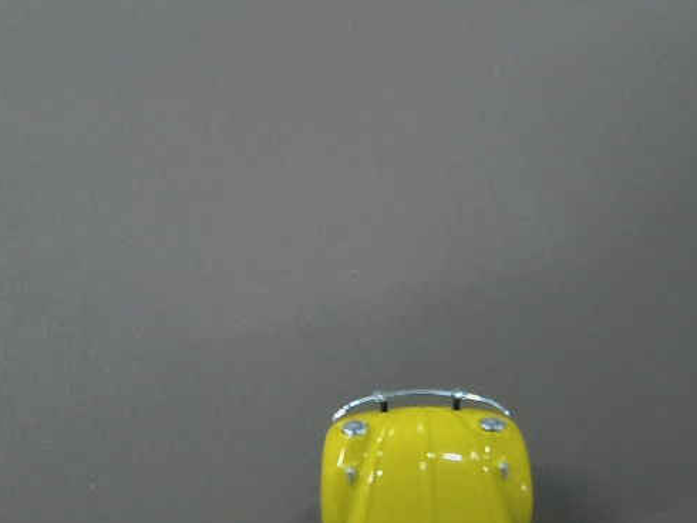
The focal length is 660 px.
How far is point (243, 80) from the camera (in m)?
0.246
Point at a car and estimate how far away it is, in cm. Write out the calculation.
Pixel: (426, 485)
Edge pixels: (322, 517), (532, 508)
Size in pixels = √((532 - 322)² + (517 - 508)²) = 210 px
True size ≈ 4.5 cm
Distance from the camera = focal length · true size / size in pixels = 660 · 4.5 / 210 = 14.1 cm
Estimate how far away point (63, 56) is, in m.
0.248
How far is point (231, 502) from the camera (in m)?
0.189
